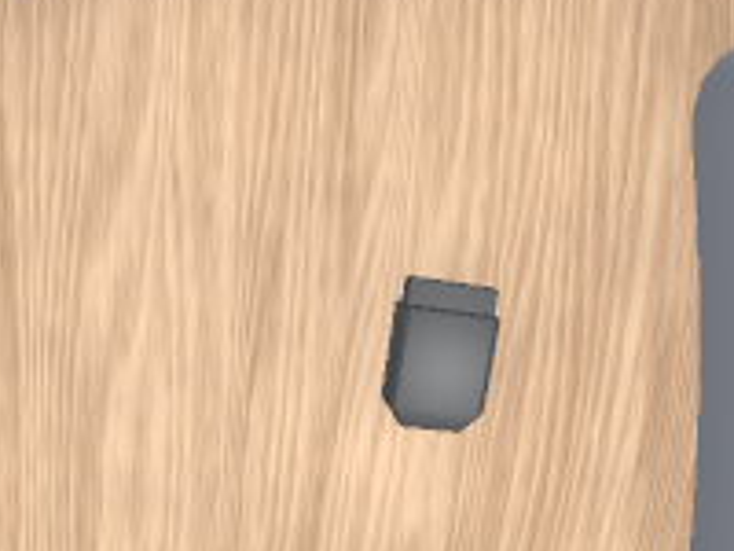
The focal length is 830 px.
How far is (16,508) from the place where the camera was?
216 mm

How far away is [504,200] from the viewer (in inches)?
8.99

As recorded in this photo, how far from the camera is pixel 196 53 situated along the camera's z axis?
0.210m

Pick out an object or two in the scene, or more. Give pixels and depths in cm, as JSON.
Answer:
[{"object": "plug", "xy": [442, 354], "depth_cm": 21.7}]

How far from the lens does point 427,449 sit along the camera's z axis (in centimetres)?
23.3
